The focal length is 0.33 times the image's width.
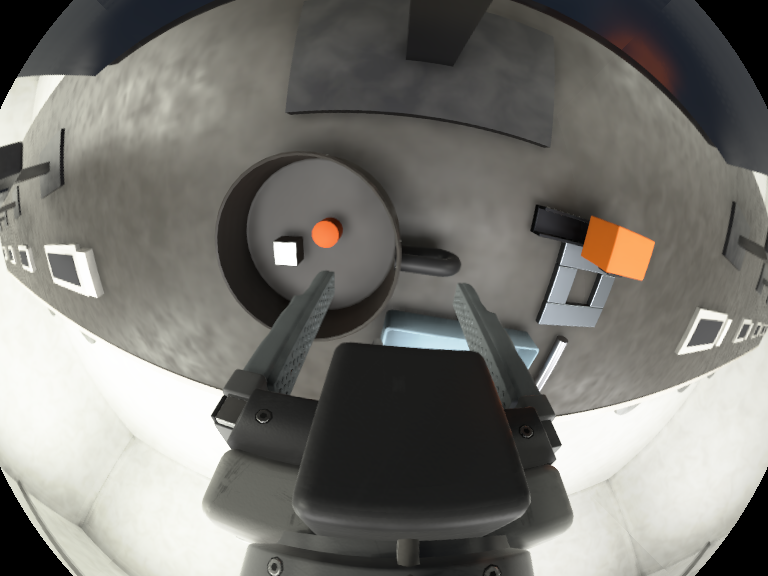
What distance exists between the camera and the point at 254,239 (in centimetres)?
29.4

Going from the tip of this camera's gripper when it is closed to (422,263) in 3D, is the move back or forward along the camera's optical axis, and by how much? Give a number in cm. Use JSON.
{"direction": "forward", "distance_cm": 6.7}

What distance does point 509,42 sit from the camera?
0.165 m

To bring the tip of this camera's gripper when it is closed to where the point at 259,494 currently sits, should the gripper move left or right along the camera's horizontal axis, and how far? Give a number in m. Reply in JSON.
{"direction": "left", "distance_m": 0.032}

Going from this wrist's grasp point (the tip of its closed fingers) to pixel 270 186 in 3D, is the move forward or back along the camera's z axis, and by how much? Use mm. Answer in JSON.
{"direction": "forward", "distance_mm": 97}

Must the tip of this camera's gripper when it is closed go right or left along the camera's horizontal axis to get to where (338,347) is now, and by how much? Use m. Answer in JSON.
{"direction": "left", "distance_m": 0.016}

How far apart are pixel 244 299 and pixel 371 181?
195 mm

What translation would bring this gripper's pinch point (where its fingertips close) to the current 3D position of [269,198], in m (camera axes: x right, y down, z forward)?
(-0.144, -0.107, 0.103)

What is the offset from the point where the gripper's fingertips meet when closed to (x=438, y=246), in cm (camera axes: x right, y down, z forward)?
(5.7, -4.9, 12.6)

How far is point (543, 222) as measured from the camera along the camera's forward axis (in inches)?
10.33

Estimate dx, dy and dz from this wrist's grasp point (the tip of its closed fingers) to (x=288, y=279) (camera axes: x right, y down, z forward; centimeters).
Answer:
(-13.2, -1.1, 14.8)

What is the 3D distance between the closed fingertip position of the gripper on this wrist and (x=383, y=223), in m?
0.134

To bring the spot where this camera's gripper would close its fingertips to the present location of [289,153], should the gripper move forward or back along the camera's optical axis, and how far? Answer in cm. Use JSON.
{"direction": "forward", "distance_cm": 2.2}

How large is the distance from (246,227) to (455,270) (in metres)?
0.255

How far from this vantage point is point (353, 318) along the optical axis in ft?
0.958

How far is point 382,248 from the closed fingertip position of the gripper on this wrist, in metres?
0.134

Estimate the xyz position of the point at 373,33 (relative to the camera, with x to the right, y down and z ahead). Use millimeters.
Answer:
(-11, -271, 175)

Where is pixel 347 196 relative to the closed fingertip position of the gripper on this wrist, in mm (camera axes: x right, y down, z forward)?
(-48, -102, 101)

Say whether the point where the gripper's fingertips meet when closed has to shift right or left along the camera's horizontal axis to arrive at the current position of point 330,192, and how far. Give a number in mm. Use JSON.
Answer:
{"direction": "left", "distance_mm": 67}

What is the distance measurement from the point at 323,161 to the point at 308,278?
145 millimetres
